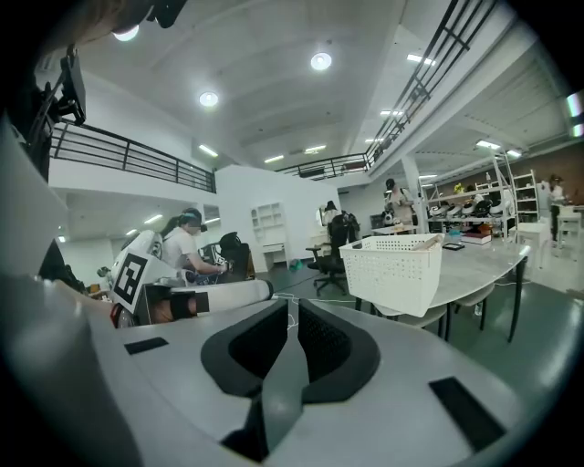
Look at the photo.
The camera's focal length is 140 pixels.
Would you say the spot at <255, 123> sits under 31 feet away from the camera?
yes
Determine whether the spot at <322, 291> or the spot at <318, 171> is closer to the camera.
spot at <322, 291>
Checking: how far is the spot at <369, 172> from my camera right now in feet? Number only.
15.4
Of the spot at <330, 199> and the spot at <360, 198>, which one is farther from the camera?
spot at <360, 198>
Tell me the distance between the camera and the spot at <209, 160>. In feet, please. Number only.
14.9
